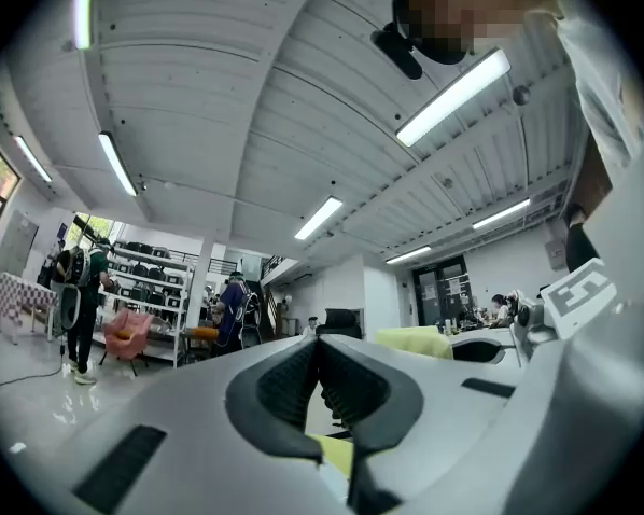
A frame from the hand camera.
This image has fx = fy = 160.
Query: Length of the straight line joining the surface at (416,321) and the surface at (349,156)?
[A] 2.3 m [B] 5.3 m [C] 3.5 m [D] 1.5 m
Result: B
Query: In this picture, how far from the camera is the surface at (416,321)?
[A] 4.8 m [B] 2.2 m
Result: A
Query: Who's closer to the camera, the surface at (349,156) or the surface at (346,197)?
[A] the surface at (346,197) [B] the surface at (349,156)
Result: B
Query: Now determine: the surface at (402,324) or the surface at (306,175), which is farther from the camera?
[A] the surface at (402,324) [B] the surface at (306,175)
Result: A
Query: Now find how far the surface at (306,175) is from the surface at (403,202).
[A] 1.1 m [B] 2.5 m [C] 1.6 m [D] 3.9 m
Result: C
